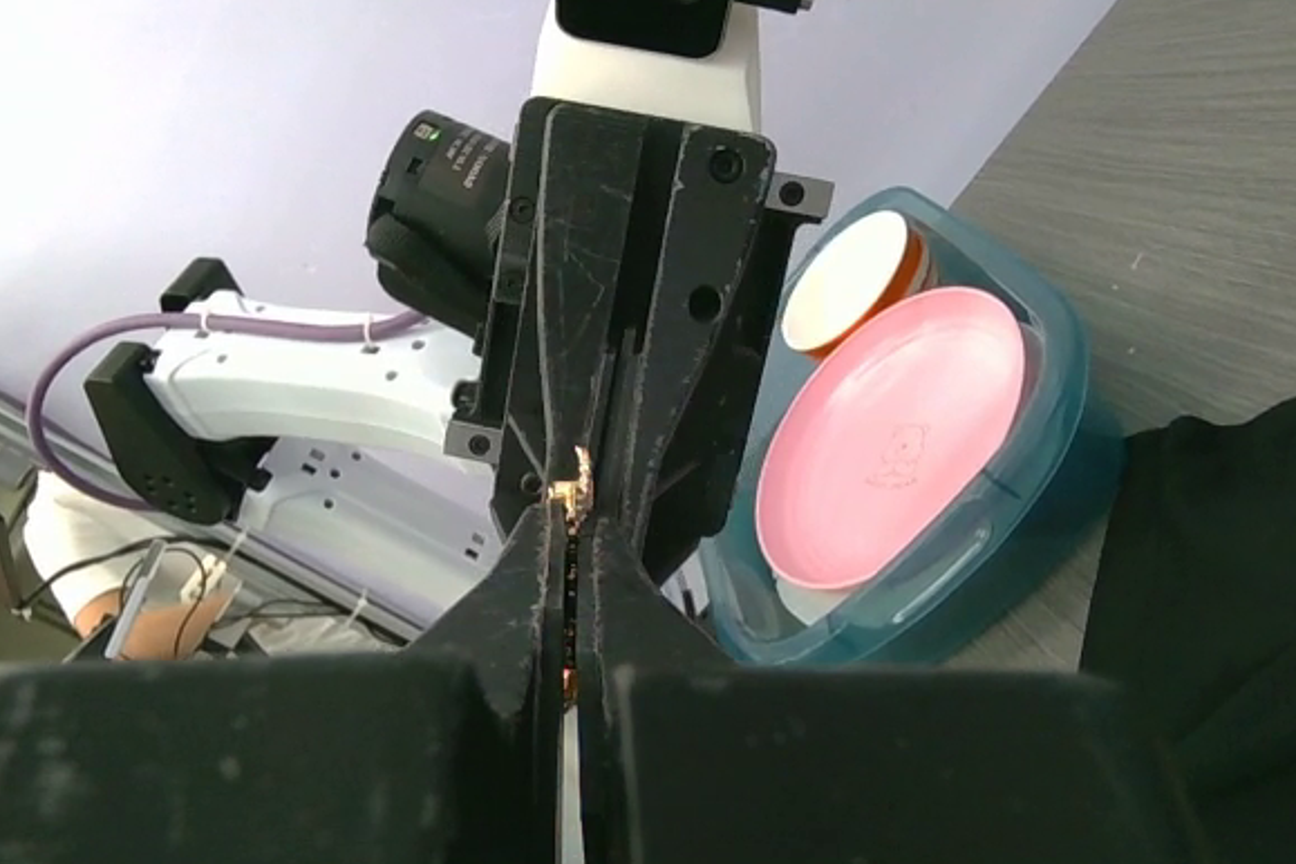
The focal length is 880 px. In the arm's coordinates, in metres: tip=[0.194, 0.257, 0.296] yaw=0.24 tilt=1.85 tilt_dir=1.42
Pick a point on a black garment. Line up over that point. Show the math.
Black garment: pixel (1200, 594)
Spot straight below the gripper: below the picture
Gap right in the picture ≈ 0.055 m
Gap up in the picture ≈ 0.160 m
Picture right, in the arm's axes = (cos(yaw), sin(yaw)) = (cos(0.24), sin(0.24)) = (0.971, 0.238)
Picture up, in the arm's axes = (-sin(yaw), cos(yaw)) = (-0.238, 0.971)
Move = gap right × picture right + gap up × picture up = 0.055 × (0.971, 0.238) + 0.160 × (-0.238, 0.971) = (0.015, 0.168) m
New position = tip + move = (0.194, 0.257) + (0.015, 0.168) = (0.209, 0.425) m
Length of the move = √(0.015² + 0.168²) = 0.169 m
Lined up before moving (within 0.02 m)? 0.169 ≥ 0.02, so no
